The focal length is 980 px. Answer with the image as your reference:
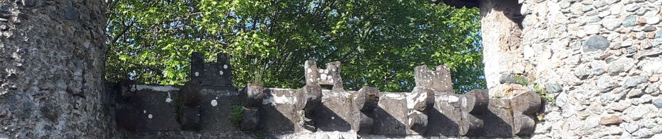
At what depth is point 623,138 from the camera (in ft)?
23.1

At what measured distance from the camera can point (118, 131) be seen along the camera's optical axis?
671 cm

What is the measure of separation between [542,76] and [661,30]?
3.31ft

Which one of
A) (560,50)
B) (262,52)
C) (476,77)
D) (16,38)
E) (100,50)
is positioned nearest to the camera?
(16,38)

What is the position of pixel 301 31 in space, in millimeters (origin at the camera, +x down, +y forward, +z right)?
(-584, 14990, -452)

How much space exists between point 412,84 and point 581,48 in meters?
8.12

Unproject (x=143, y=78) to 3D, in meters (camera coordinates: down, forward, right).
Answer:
(0.12, 13.04, -2.52)

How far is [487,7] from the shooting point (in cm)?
863

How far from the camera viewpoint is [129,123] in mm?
6714

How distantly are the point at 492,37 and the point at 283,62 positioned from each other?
693 cm

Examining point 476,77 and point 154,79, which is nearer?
point 154,79

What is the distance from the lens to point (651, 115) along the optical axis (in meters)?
6.97

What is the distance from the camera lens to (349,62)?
15357mm

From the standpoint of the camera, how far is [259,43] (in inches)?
525

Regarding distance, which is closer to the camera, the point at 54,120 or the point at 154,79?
the point at 54,120

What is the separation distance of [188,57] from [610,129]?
6.88m

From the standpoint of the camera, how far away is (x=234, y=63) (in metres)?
13.5

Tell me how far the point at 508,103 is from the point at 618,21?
115 centimetres

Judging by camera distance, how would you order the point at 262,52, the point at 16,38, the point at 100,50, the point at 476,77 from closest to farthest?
the point at 16,38
the point at 100,50
the point at 262,52
the point at 476,77

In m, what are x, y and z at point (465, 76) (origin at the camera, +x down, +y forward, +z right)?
(0.12, 17.06, 2.29)

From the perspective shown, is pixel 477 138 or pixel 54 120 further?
pixel 477 138

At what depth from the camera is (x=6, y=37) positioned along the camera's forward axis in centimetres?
509

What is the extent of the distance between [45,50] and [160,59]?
7646mm
